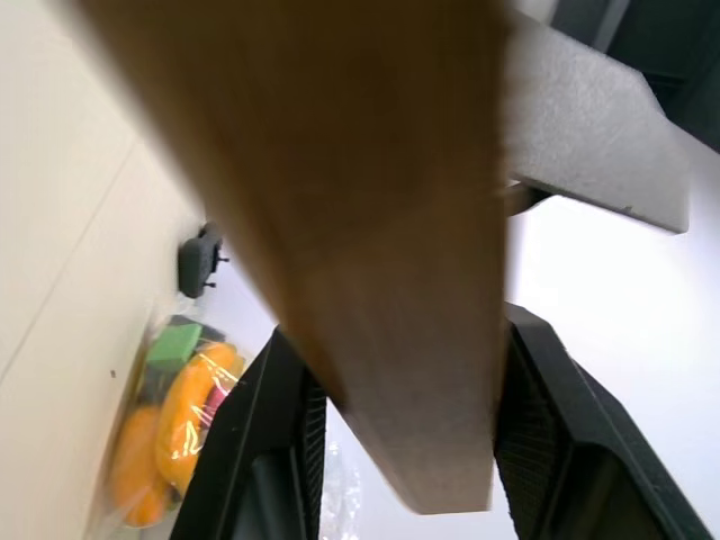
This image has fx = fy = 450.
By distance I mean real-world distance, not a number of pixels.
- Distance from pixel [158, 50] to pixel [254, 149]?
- 0.011 m
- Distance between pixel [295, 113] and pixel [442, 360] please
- 0.037 m
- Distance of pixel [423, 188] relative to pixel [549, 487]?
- 0.047 m
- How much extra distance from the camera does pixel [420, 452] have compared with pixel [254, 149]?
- 0.037 m
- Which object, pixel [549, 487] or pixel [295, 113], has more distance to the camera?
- Pixel [549, 487]
